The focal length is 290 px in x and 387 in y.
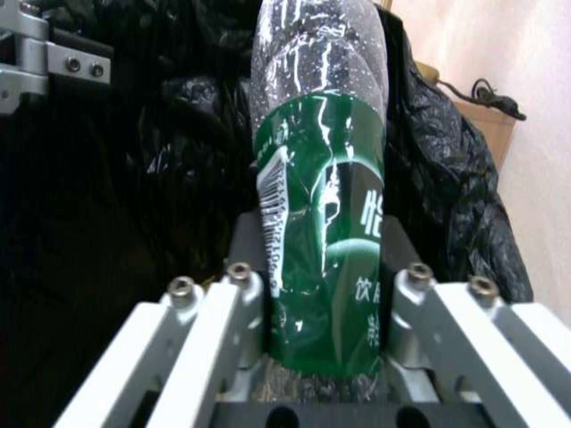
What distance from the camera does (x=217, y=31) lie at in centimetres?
17.5

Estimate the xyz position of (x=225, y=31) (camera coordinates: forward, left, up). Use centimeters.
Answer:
(17.7, 3.7, 8.4)

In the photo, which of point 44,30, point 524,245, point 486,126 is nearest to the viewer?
point 44,30

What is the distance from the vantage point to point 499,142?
52.4 cm

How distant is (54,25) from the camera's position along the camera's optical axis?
0.14m

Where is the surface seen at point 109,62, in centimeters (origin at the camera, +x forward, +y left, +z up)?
(15.1, 9.3, 6.0)

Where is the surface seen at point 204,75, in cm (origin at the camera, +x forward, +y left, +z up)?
(18.5, 5.2, 6.7)

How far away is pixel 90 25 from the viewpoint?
150 millimetres

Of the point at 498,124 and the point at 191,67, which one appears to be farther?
the point at 498,124

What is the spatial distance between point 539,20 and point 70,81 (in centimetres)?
71.2

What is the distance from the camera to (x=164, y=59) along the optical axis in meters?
0.17

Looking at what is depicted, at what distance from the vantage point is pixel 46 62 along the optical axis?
5.13 inches

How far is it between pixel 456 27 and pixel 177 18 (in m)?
0.67

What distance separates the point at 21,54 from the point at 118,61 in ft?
0.14

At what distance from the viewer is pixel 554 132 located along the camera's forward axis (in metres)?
0.52

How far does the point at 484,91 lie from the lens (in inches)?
22.31

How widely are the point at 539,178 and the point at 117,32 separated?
675 mm

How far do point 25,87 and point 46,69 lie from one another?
0.034ft

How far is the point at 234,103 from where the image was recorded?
0.19 meters

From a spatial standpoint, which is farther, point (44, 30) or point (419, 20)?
point (419, 20)

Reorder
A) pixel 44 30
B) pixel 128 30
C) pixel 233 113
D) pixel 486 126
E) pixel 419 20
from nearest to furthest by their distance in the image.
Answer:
pixel 44 30 → pixel 128 30 → pixel 233 113 → pixel 486 126 → pixel 419 20

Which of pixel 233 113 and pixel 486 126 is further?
pixel 486 126
